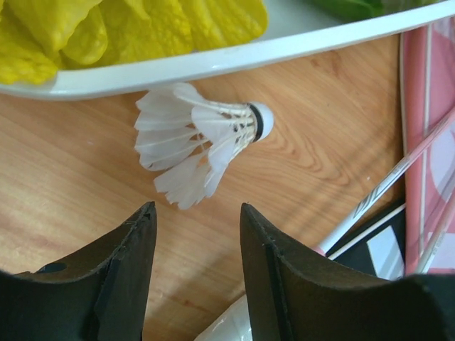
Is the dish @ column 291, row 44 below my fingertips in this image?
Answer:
No.
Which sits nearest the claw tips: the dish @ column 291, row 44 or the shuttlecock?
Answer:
The shuttlecock.
